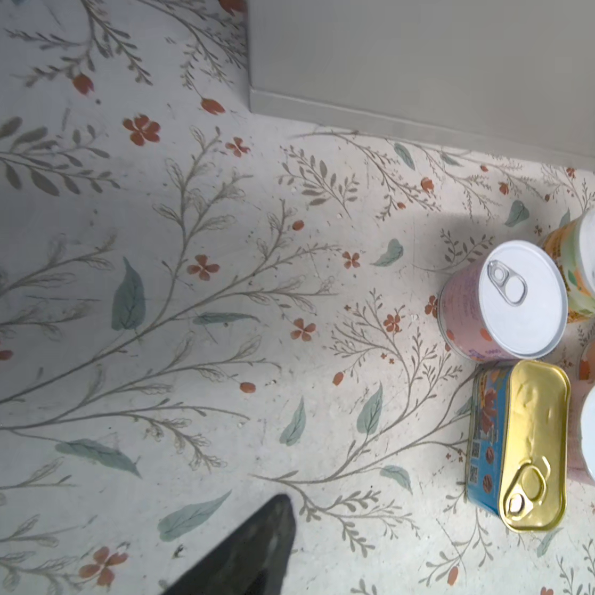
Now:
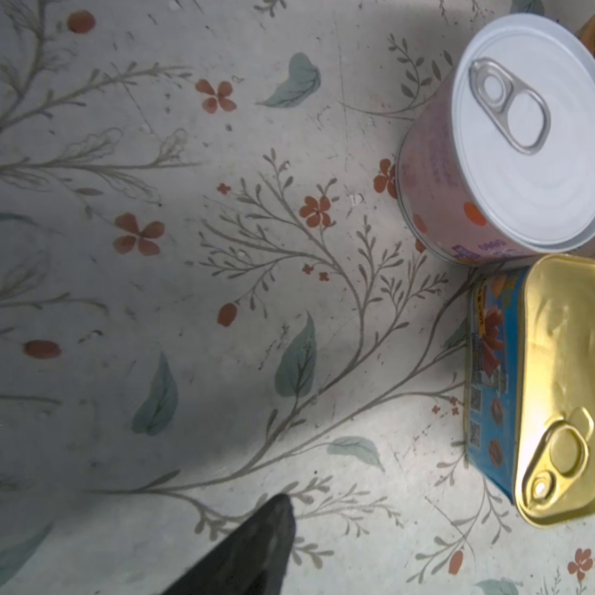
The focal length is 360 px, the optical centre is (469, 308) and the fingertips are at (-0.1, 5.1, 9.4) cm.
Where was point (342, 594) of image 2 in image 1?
[376, 581]
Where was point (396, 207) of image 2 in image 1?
[436, 323]
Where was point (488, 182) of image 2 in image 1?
[494, 319]
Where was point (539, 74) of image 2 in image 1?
[523, 267]
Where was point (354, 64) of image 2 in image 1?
[421, 244]
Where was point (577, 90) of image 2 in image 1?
[542, 275]
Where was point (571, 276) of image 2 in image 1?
[538, 373]
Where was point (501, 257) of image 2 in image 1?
[497, 359]
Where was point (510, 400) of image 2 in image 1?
[498, 446]
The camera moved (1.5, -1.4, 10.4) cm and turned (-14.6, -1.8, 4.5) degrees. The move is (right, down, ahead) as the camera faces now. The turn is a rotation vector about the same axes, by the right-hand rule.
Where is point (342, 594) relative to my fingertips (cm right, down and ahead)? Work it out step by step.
Same point in image 1: (376, 581)
Lens distortion: small
Without the rotation = (376, 581) rotated by (14.6, 1.8, -4.5) degrees = (415, 461)
Disparity in y = 461 - 594 = -133 px
Pixels from centre = 461 - 308 = 153 px
Depth = (focal length * move down - pixels from centre * move ahead) / disparity = (360 * (-1.4) - 153 * 10.4) / (-133) = (-504 - 1591.2) / (-133) = -2095.2 / (-133) = 15.8 cm
Right of the camera: about -5.6 cm
Down from the camera: about 11.8 cm
Offset = (right, down, depth) - fingertips = (-5.6, 11.8, 15.8) - (-0.1, 5.1, 9.4) = (-5.5, 6.7, 6.4) cm
Between the fingers? no
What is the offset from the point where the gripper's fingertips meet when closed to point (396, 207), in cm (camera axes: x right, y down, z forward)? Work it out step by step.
Same point in image 1: (436, 323)
Lens distortion: small
Without the rotation = (436, 323) rotated by (14.6, 1.8, -4.5) degrees = (444, 232)
Disparity in x = 444 - 396 = 48 px
Pixels from centre = 444 - 469 = -25 px
Depth = (focal length * move right - pixels from centre * move ahead) / disparity = (360 * 1.5 - (-25) * 10.4) / 48 = (540 - (-260)) / 48 = 800 / 48 = 16.7 cm
Right of the camera: about -3.4 cm
Down from the camera: about -4.4 cm
Offset = (right, down, depth) - fingertips = (-3.4, -4.4, 16.7) - (-0.1, 5.1, 9.4) = (-3.3, -9.5, 7.3) cm
Between the fingers? no
